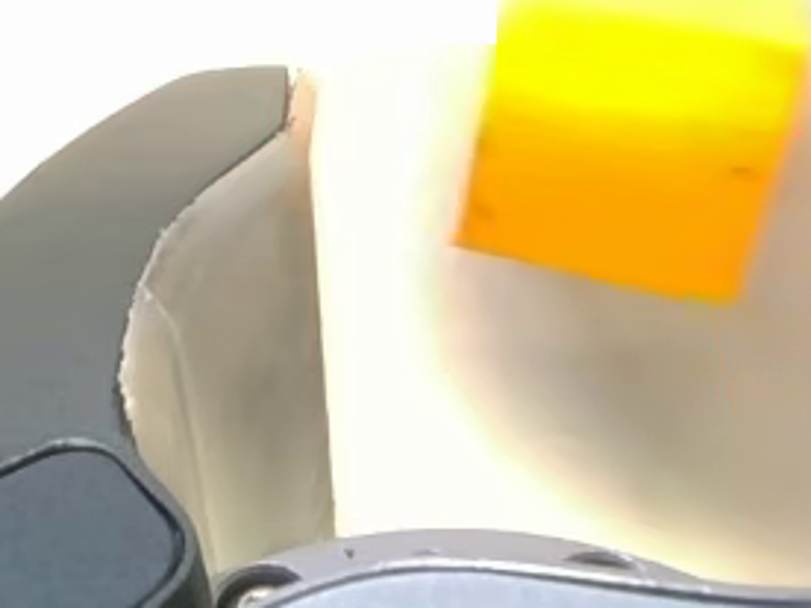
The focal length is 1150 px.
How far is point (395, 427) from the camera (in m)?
0.23
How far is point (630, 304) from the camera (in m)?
0.20
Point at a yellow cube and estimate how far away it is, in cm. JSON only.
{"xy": [639, 113], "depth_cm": 14.7}
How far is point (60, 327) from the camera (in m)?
0.08
